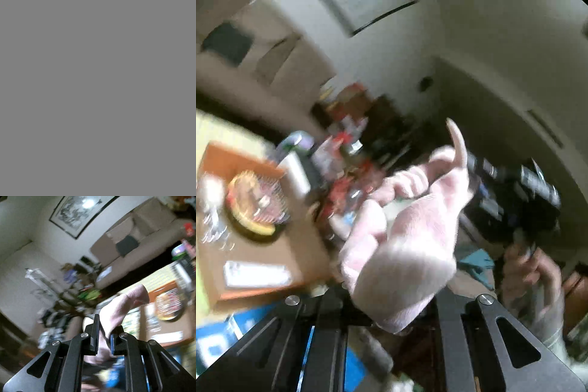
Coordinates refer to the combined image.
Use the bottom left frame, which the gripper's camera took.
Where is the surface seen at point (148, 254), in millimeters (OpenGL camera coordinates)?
(602, 480, -921)

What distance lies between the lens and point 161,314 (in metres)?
0.351

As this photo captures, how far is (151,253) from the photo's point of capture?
0.897 m

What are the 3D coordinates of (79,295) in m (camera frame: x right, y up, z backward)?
(-0.471, -0.036, -2.325)

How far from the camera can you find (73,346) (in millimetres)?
63

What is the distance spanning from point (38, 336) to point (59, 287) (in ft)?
3.510

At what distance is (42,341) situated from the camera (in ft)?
3.367

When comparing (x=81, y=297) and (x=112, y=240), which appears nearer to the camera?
(x=112, y=240)

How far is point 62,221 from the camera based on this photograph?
1.525 metres

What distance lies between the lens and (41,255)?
2.076 metres

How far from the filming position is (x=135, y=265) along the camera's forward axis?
108.0 cm

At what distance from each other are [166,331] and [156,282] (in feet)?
1.153

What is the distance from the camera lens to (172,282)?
34.6cm

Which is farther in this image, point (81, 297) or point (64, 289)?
point (81, 297)

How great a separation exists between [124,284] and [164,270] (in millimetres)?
821

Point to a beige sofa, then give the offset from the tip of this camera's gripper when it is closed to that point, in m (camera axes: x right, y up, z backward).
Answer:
[133,256], offset (0.466, 0.539, -0.981)

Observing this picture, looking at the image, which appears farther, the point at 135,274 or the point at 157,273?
the point at 135,274

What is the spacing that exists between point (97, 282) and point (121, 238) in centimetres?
85.3
